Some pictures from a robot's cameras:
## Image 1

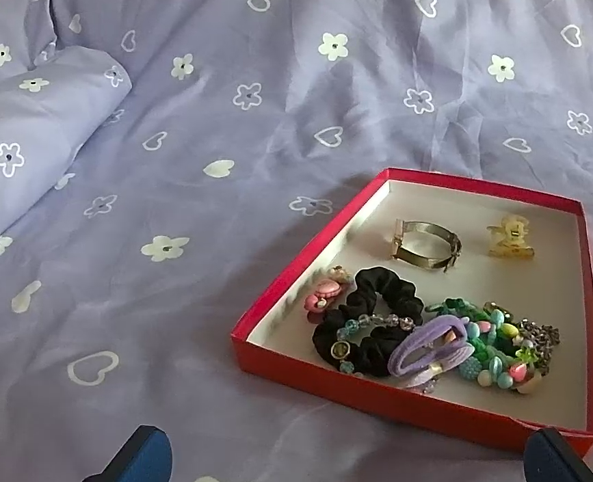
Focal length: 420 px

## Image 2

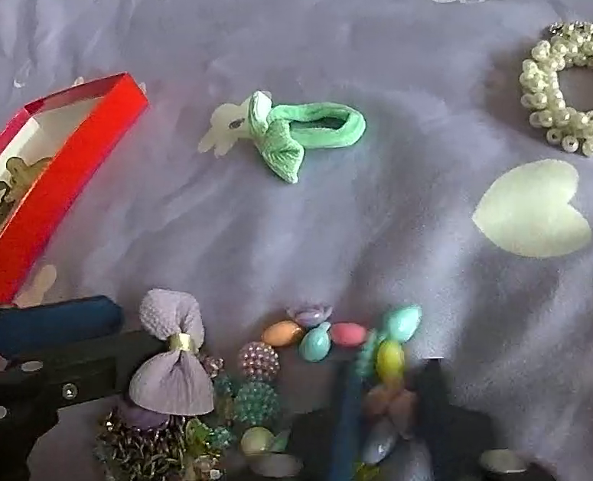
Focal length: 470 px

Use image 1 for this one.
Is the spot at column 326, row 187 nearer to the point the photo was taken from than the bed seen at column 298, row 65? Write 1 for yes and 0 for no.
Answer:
1
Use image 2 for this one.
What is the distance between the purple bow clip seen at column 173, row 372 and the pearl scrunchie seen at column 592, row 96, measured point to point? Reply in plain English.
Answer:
The distance from the purple bow clip seen at column 173, row 372 to the pearl scrunchie seen at column 592, row 96 is 6.8 inches.
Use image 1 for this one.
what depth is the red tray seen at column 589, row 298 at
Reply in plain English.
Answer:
Judging by eye, the red tray seen at column 589, row 298 is 9.6 inches from the camera.
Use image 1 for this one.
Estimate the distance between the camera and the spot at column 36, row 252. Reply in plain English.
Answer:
The camera sees the spot at column 36, row 252 at a depth of 15.4 inches.
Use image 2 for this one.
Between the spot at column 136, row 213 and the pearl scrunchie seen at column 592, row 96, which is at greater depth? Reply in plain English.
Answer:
Seen from the camera, of the spot at column 136, row 213 and the pearl scrunchie seen at column 592, row 96 the further one is the spot at column 136, row 213.
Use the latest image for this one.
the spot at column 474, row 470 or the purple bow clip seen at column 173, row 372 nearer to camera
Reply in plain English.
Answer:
Of the spot at column 474, row 470 and the purple bow clip seen at column 173, row 372, the shallower in depth is the spot at column 474, row 470.
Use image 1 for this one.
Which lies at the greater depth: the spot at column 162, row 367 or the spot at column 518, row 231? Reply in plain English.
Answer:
As for the spot at column 162, row 367 and the spot at column 518, row 231, the farther away is the spot at column 518, row 231.
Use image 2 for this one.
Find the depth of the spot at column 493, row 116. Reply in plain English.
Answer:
The range from the camera to the spot at column 493, row 116 is 6.2 inches.
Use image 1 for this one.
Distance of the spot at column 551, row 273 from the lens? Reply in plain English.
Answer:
The spot at column 551, row 273 is at a depth of 11.8 inches.
